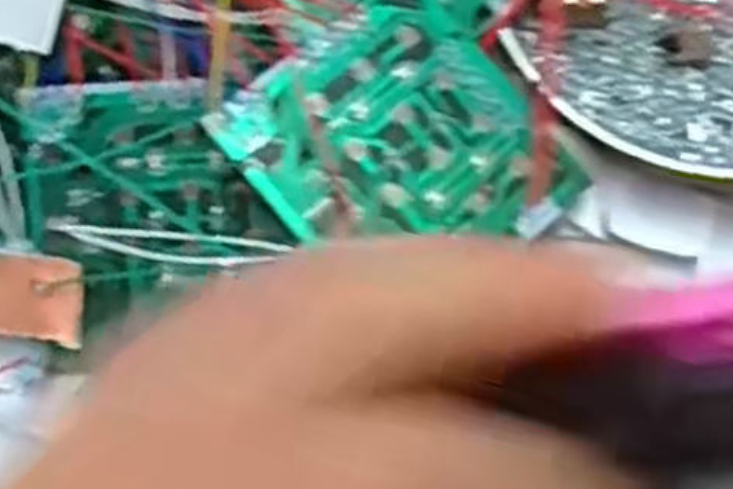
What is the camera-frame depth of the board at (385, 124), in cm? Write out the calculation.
Opposite edges: (203, 124), (530, 124)
Real size across the view ≈ 8.1 cm
Size in pixels = 530 - 203 = 327 px
Focal length ≈ 1200 px
Distance from the camera = focal length * real size / size in pixels = 1200 * 8.1 / 327 = 29.7 cm
